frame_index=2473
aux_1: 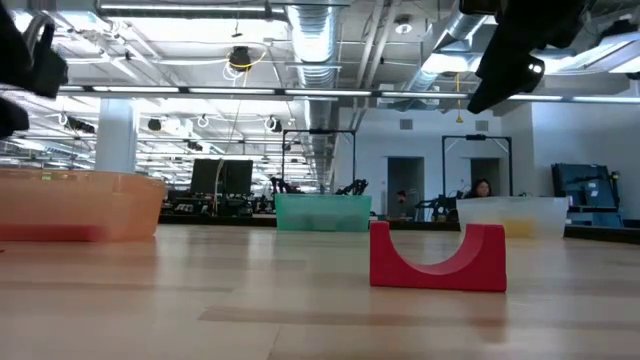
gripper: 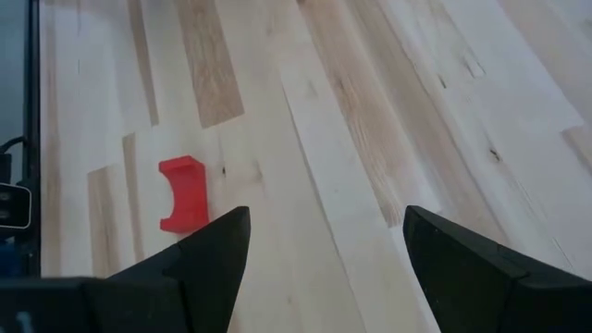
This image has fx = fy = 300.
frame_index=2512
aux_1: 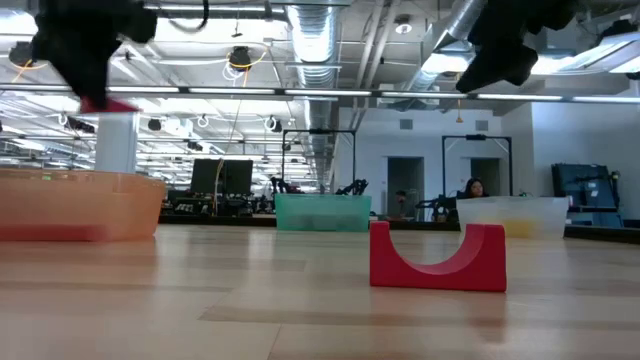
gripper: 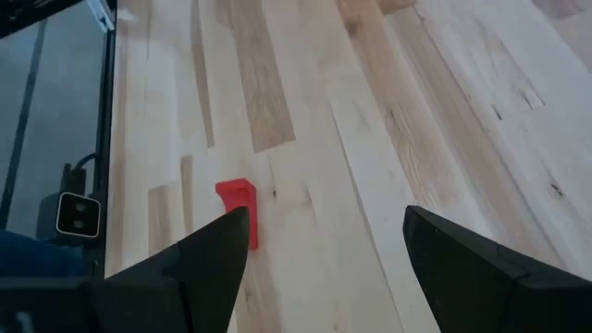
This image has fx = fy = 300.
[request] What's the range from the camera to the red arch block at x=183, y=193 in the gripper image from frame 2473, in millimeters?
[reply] 265
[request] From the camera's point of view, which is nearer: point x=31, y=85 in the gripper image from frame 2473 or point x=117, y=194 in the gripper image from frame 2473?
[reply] point x=117, y=194 in the gripper image from frame 2473
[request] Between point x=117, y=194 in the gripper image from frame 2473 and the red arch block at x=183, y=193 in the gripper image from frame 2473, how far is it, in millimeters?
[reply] 83
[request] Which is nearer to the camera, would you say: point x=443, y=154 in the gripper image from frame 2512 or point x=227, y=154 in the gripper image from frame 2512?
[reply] point x=443, y=154 in the gripper image from frame 2512
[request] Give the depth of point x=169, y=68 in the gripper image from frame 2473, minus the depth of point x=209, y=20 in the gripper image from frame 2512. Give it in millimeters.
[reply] -84
